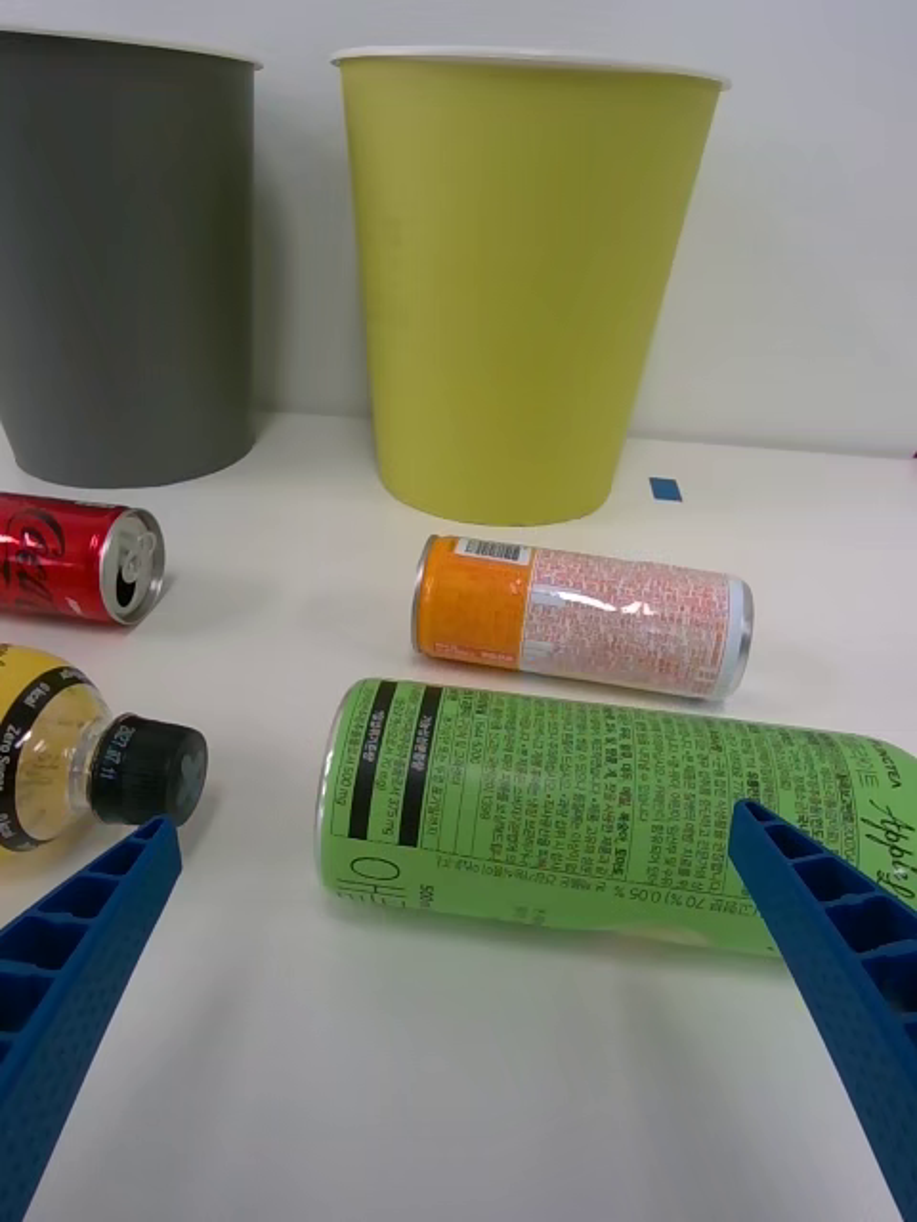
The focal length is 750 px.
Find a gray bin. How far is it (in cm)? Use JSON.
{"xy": [125, 258], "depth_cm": 38.9}
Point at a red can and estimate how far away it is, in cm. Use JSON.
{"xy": [73, 556], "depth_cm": 31.1}
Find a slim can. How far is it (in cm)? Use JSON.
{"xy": [583, 615], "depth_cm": 29.4}
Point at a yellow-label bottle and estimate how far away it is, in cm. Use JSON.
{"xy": [77, 751], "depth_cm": 21.3}
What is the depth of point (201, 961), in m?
0.21
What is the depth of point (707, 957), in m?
0.22
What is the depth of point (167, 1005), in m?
0.20
